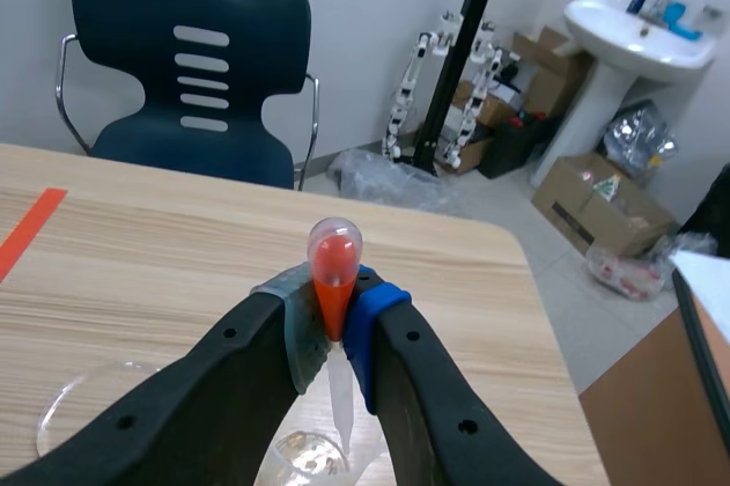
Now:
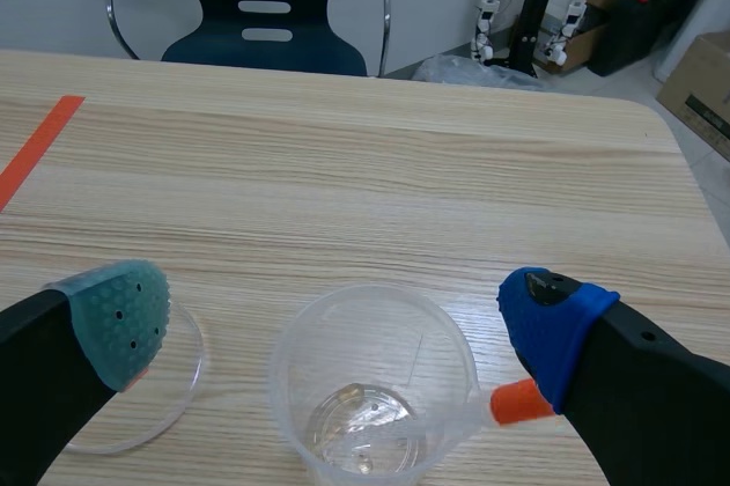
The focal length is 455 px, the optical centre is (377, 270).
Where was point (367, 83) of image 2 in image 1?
[304, 198]
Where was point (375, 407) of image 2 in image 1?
[314, 449]
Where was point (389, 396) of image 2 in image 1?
[324, 440]
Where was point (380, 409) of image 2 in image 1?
[317, 449]
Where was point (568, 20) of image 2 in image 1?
[462, 133]
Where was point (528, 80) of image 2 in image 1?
[429, 178]
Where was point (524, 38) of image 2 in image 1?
[427, 143]
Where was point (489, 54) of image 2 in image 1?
[397, 153]
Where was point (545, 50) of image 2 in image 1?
[444, 153]
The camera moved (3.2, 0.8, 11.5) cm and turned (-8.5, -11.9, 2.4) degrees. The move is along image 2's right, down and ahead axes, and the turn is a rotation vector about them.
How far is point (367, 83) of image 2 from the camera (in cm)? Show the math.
In image 1: (304, 198)
Lens distortion: small
Corrected for the turn = (304, 198) rotated by (8.5, 11.9, -2.4) degrees = (394, 129)
Disparity in y = 129 - 83 = 46 px
Pixels from centre = 129 - 270 = -141 px
Depth = (focal length * move down - pixels from centre * move ahead) / disparity = (455 * 0.8 - (-141) * 11.5) / 46 = (364 - (-1621.5)) / 46 = 1985.5 / 46 = 43.2 cm
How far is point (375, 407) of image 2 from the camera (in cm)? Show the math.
In image 1: (314, 449)
Lens distortion: small
Corrected for the turn = (314, 449) rotated by (8.5, 11.9, -2.4) degrees = (416, 374)
Disparity in x = 416 - 375 = 41 px
Pixels from centre = 416 - 377 = 39 px
Depth = (focal length * move right - pixels from centre * move ahead) / disparity = (455 * 3.2 - 39 * 11.5) / 41 = (1456 - 448.5) / 41 = 1007.5 / 41 = 24.6 cm
